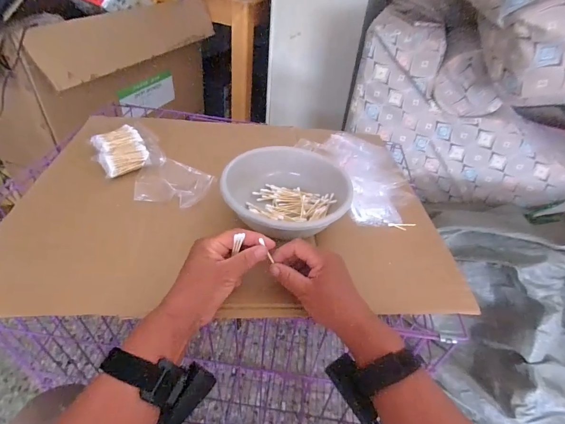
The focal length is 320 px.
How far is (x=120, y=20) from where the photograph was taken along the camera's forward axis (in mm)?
927

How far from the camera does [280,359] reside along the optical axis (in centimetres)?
92.4

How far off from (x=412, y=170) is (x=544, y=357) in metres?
0.534

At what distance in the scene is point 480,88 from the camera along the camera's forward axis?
2.512 ft

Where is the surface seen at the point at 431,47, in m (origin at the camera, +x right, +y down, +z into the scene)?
(0.351, -0.386, 0.754)

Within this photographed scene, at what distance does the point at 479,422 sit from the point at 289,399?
507mm

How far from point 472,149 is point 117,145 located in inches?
33.72

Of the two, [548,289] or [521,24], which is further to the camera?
[548,289]

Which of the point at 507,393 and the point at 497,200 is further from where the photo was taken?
the point at 497,200

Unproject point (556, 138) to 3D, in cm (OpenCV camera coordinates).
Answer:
(79.8, -21.5, 93.3)

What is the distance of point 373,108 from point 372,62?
0.404 ft

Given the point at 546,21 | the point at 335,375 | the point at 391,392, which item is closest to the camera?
the point at 391,392

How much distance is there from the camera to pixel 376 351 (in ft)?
1.080

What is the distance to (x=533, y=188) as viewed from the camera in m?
0.876

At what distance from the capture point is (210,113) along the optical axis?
153.0 centimetres

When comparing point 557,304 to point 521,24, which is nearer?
point 521,24

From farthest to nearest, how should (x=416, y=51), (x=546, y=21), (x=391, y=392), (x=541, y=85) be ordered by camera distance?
(x=416, y=51), (x=541, y=85), (x=546, y=21), (x=391, y=392)

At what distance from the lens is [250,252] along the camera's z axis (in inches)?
14.39

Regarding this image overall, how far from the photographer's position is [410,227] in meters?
0.517

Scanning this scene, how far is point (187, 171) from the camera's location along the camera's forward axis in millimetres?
515

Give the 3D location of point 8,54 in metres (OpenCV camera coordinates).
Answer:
(-0.616, -0.354, 0.723)

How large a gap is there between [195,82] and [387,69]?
3.021 ft

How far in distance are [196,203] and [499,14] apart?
663mm
